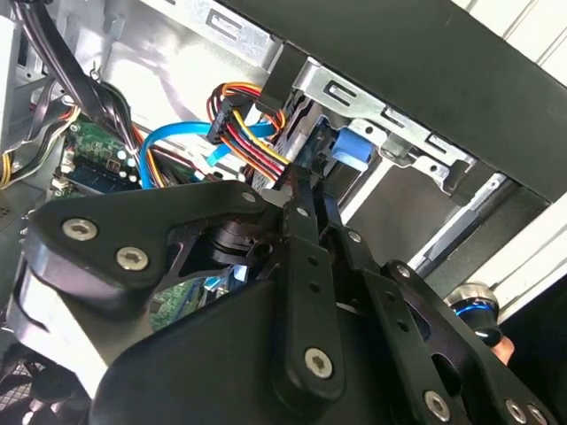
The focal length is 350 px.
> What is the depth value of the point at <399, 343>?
It's 7.7 centimetres away.
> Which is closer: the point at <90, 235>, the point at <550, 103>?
The point at <90, 235> is nearer.
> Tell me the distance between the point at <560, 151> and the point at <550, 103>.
About 2.2 centimetres.
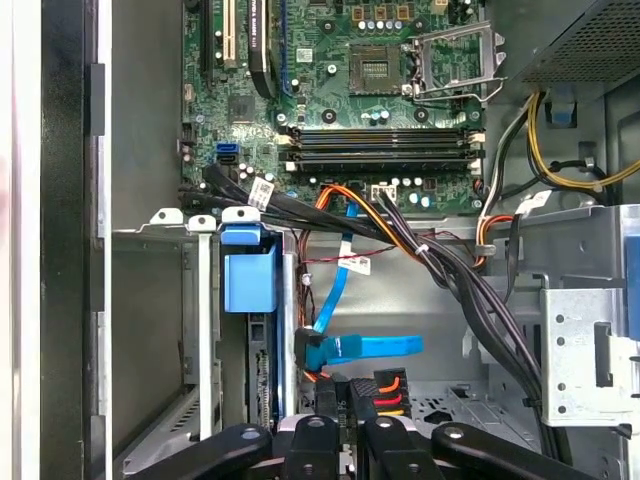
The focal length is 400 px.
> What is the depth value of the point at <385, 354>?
It's 20.7 centimetres away.
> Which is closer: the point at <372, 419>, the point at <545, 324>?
The point at <372, 419> is nearer.
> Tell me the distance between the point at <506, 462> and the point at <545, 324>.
About 10.1 centimetres.
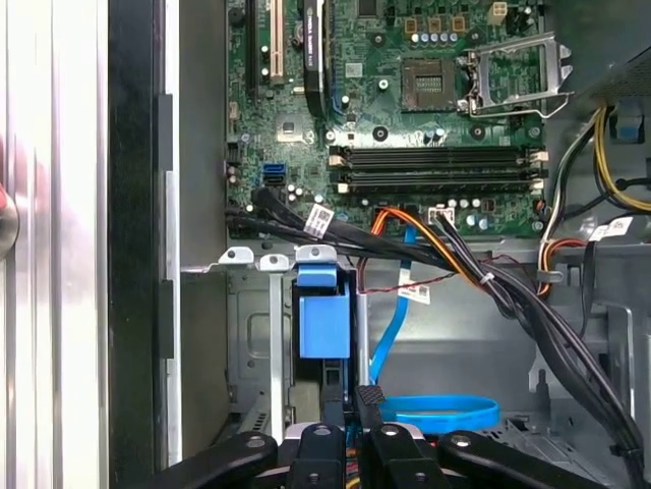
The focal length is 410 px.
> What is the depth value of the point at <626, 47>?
It's 23.3 centimetres away.
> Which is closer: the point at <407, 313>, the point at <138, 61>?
The point at <138, 61> is nearer.
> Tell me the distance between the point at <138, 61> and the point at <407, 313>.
About 25.5 centimetres.
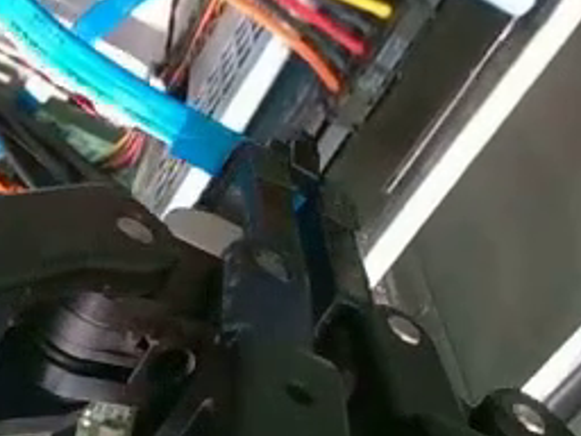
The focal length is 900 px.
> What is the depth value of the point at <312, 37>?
It's 15.7 centimetres away.
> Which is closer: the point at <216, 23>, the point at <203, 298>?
The point at <203, 298> is nearer.
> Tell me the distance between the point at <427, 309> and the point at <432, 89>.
About 12.4 centimetres.
